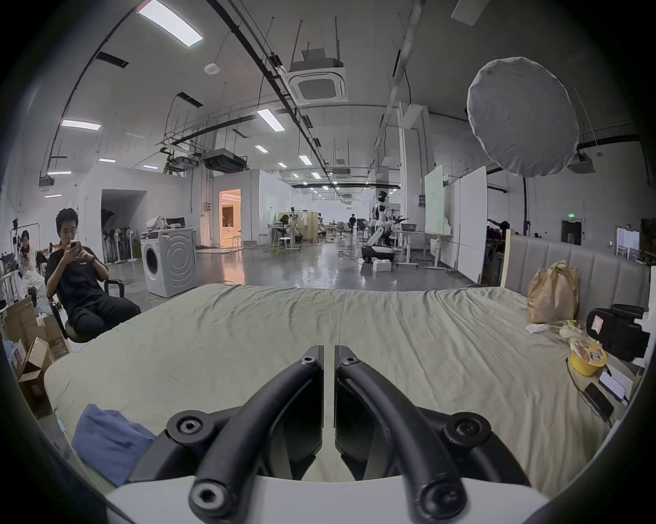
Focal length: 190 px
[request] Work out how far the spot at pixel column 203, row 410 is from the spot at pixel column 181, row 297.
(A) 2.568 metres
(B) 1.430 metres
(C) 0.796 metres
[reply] C
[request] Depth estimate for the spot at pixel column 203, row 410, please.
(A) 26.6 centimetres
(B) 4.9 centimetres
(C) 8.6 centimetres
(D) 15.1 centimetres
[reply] A
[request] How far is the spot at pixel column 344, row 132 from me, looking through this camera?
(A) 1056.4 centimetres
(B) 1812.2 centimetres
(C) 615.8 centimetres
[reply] C
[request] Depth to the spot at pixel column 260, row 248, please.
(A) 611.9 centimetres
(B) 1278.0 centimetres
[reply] A
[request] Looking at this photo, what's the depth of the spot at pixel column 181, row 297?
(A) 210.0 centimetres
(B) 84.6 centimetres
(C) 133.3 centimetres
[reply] B
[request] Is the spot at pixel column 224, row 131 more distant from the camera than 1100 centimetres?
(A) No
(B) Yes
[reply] A
